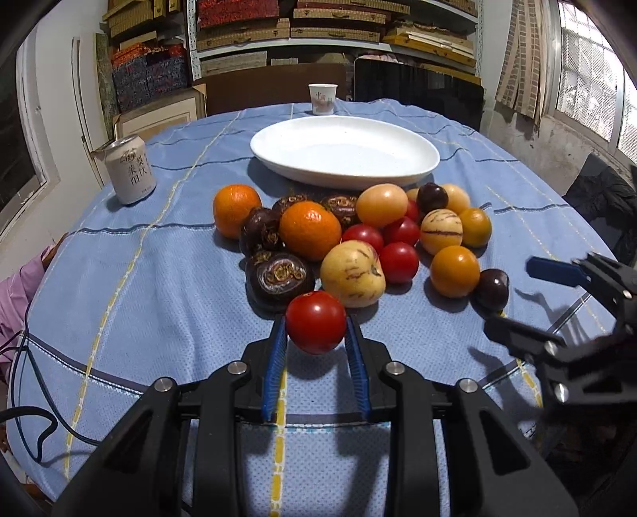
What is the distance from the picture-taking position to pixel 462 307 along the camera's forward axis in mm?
152

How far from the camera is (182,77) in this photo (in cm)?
100.6

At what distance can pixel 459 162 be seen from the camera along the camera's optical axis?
0.320 metres

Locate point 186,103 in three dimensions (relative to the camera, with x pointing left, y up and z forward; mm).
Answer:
(730, 903, 1030)

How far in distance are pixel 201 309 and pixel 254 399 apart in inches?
4.12

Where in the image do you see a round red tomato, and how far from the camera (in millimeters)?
[317, 321], 107 millimeters

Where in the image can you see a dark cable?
[38,376]

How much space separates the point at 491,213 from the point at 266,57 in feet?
4.852

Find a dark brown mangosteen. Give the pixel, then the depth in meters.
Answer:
[279, 276], 0.149 meters

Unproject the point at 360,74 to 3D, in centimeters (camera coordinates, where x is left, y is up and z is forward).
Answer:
(-25.5, 105.8, 106.1)

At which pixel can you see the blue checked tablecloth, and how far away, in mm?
(131, 302), 153 mm

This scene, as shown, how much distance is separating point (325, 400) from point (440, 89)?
1.748 meters

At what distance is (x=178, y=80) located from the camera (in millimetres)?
1006

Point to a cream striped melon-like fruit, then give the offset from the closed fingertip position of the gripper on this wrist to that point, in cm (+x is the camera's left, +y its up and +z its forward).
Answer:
[352, 275], offset (-2.1, 2.8, 0.3)

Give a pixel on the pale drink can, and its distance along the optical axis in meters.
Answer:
[130, 169], 0.234 meters

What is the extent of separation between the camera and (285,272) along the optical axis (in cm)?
15.2

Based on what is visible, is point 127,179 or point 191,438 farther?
point 127,179

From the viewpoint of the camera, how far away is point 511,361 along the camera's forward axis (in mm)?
114

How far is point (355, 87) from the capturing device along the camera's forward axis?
44.20 inches

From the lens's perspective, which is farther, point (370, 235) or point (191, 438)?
point (370, 235)

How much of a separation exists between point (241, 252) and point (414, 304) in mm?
138

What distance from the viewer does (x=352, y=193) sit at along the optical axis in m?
0.253

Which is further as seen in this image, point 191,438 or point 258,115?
point 258,115
